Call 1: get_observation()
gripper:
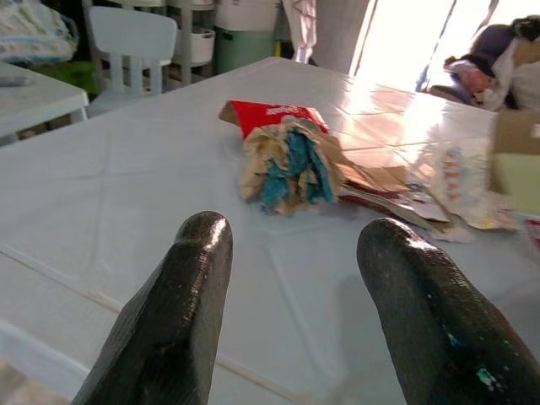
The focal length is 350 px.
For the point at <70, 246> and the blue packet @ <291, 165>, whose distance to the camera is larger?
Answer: The blue packet @ <291, 165>.
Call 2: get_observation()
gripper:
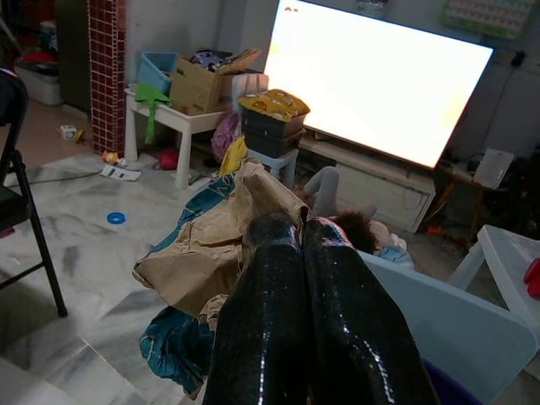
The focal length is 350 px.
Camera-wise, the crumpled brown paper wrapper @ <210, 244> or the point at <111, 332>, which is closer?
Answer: The crumpled brown paper wrapper @ <210, 244>.
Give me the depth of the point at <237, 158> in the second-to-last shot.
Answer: About 340 millimeters.
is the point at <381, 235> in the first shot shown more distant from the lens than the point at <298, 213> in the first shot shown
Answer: No.
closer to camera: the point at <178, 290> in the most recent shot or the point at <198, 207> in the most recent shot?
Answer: The point at <178, 290> in the most recent shot.
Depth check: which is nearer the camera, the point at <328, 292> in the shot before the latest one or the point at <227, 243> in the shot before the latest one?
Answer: The point at <227, 243> in the shot before the latest one.
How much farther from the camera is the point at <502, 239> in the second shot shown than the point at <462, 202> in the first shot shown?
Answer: 743 millimeters.
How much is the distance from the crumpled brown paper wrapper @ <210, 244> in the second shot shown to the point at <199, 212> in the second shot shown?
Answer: About 24 millimeters.
